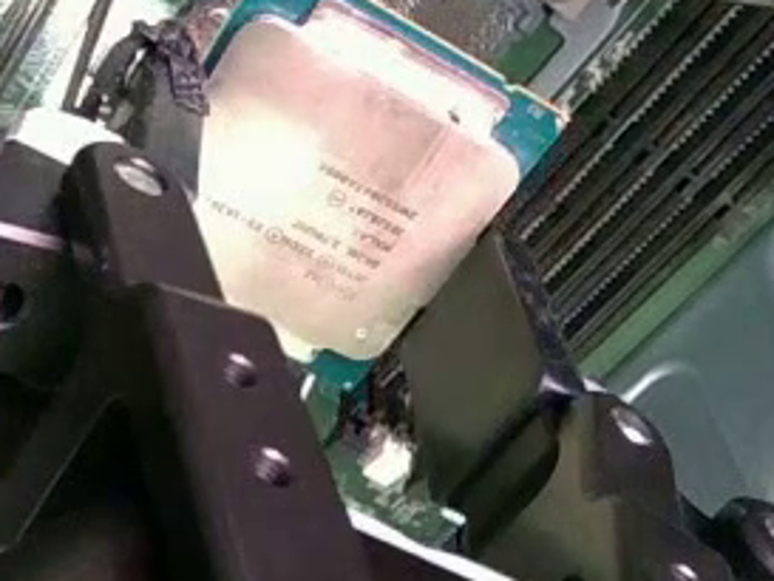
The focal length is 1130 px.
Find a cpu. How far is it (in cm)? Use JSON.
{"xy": [364, 168], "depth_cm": 14.9}
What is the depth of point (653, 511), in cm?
11.1
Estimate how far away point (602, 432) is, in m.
0.12
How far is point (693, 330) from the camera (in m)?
0.22
